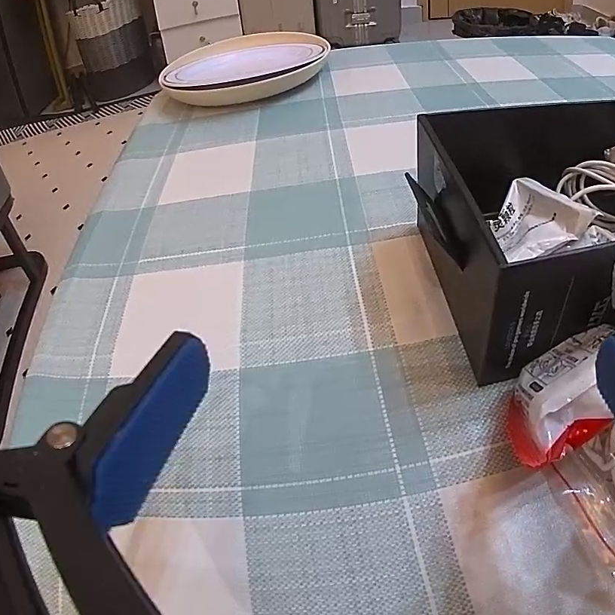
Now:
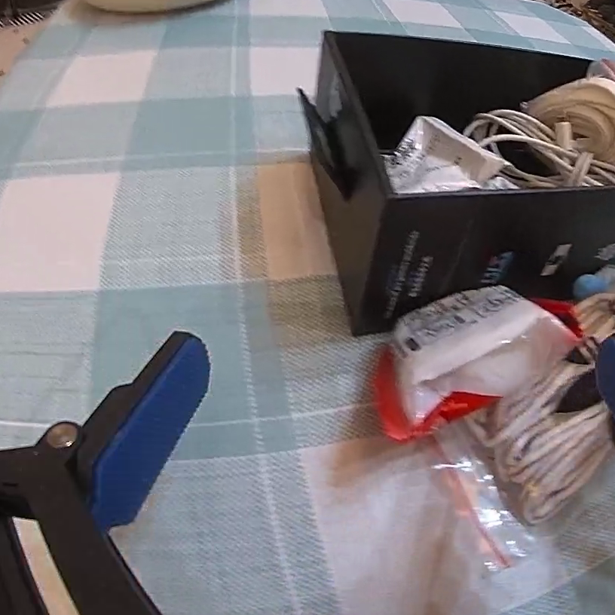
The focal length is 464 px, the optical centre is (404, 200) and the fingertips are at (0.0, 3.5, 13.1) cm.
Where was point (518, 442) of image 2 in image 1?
out of view
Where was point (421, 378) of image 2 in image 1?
[546, 413]
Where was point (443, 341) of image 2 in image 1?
[560, 379]
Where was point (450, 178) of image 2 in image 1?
[549, 235]
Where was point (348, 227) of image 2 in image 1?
[465, 292]
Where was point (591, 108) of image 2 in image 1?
out of view
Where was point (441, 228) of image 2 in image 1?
[548, 284]
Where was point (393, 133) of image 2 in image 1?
[494, 199]
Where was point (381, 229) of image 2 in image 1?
[498, 293]
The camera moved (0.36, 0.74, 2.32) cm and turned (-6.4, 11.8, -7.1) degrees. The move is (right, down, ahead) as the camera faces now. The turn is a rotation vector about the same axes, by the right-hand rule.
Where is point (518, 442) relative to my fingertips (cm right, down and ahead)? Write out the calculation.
Same point in image 1: out of view, so can't triangulate
Estimated depth ≈ 13.7 cm
Right of the camera ≈ 3.8 cm
Down from the camera ≈ 8.1 cm
From the fingertips = (right, down, depth) − fingertips = (3.8, 8.1, 13.7) − (0.0, 3.5, 13.1) = (3.8, 4.6, 0.6) cm
Is that point where the fingertips would close? no
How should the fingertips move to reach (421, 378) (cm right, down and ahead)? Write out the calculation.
Same point in image 1: (546, 413)
Lens distortion: too large to triangulate
Estimated depth ≈ 12.1 cm
Right of the camera ≈ 0.5 cm
Down from the camera ≈ 4.9 cm
From the fingertips = (right, down, depth) − fingertips = (0.5, 4.9, 12.1) − (0.0, 3.5, 13.1) = (0.5, 1.4, -1.0) cm
Is that point where the fingertips would close? maybe
